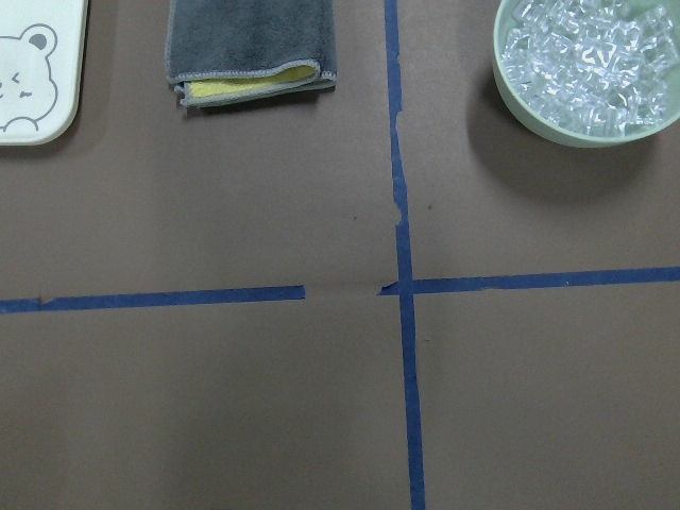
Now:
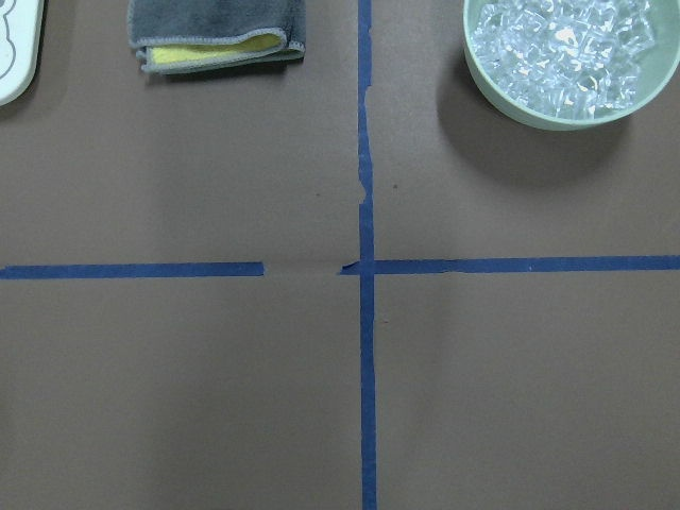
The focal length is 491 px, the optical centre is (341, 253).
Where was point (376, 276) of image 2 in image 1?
[415, 296]
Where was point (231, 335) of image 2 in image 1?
[275, 358]
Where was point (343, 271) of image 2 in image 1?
[383, 292]
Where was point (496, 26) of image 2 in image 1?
[524, 49]
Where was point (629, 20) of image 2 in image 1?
[653, 39]
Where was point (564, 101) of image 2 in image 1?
[594, 119]
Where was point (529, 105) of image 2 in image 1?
[561, 124]
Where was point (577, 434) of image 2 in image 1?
[622, 446]
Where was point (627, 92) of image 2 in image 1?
[657, 109]
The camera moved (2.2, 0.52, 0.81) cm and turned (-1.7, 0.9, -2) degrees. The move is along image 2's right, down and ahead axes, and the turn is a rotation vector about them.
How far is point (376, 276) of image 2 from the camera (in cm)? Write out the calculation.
Same point in image 1: (415, 296)
Lens distortion: small
Corrected for the turn = (415, 296) rotated by (1.7, -0.9, 2) degrees = (406, 284)
Disparity in x = 406 − 376 = 30 px
Pixels from centre = 406 − 341 = 65 px
Depth = (focal length × move right − pixels from centre × move ahead) ÷ disparity = (491 × 2.2 − 65 × 0.81) ÷ 30 = (1080.2 − 52.65) ÷ 30 = 1027.55 ÷ 30 = 34.3 cm
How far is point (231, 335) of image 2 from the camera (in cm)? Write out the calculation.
Same point in image 1: (275, 358)
Lens distortion: small
Corrected for the turn = (275, 358) rotated by (1.7, -0.9, 2) degrees = (264, 341)
Disparity in x = 264 − 231 = 33 px
Pixels from centre = 264 − 341 = -77 px
Depth = (focal length × move right − pixels from centre × move ahead) ÷ disparity = (491 × 2.2 − (-77) × 0.81) ÷ 33 = (1080.2 − (-62.37)) ÷ 33 = 1142.57 ÷ 33 = 34.6 cm
